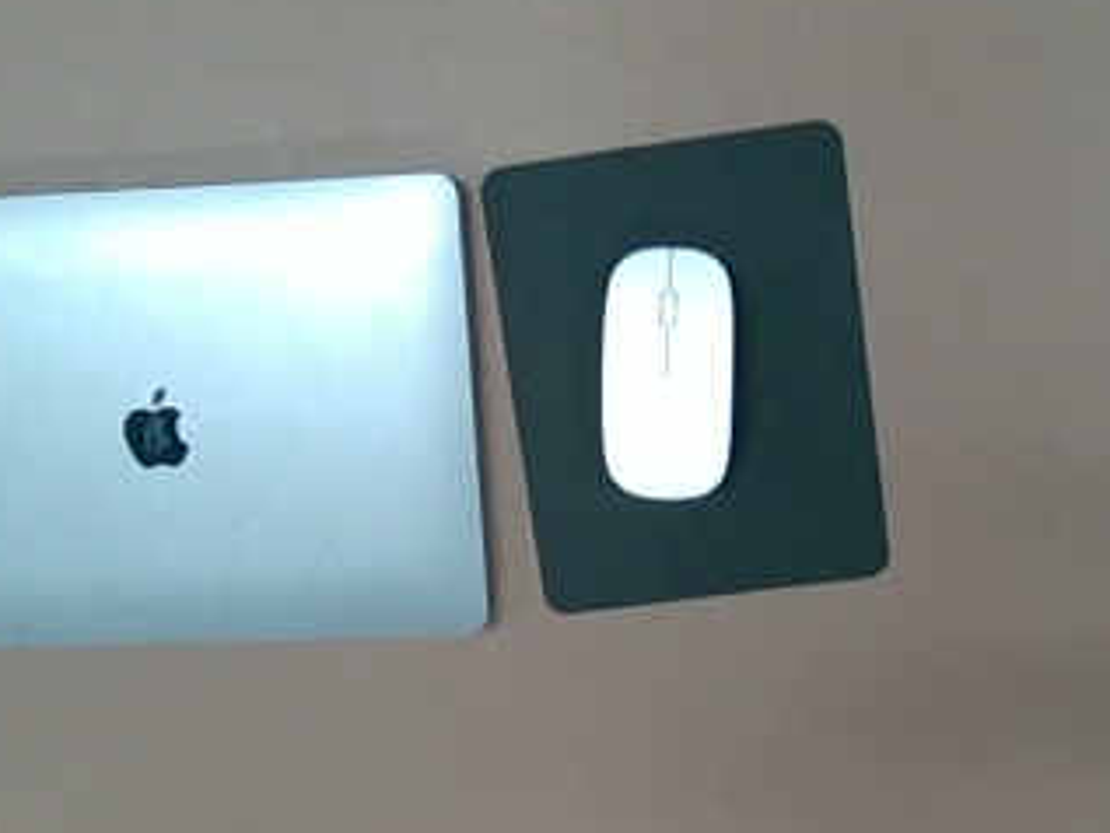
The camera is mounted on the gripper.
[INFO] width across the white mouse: 0.056 metres
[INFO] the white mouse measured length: 0.113 metres
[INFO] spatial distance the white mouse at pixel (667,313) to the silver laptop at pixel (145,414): 0.249 metres
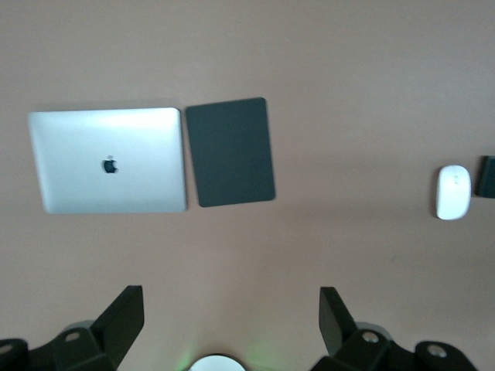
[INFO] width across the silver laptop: 0.211 metres
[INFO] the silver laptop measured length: 0.308 metres
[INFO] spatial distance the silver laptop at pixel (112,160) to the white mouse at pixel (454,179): 0.687 metres
